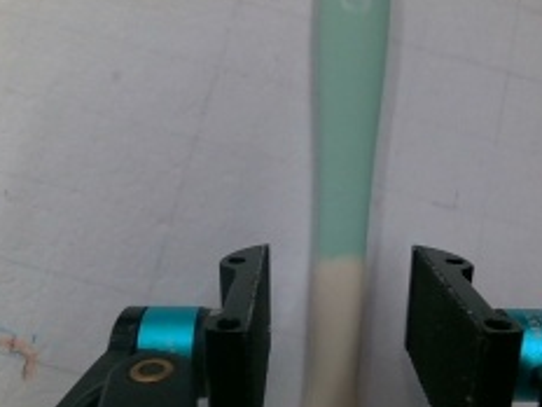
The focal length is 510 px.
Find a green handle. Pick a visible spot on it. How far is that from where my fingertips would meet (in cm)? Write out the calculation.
Where the fingertips would meet: pixel (335, 298), depth ≈ 11.4 cm
Green handle: pixel (351, 22), depth ≈ 13.1 cm
Ahead = object depth − fingertip depth = 13.1 − 11.4 = 1.7 cm
Right of the fingertips ≈ 0.6 cm
Down from the fingertips ≈ -7.0 cm
Total distance = √(ahead² + right² + down²) = √(1.7² + 0.6² + (-7.0)²) = 7.2 cm
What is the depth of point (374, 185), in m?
0.123
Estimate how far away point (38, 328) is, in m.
0.111
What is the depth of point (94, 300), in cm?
11.3
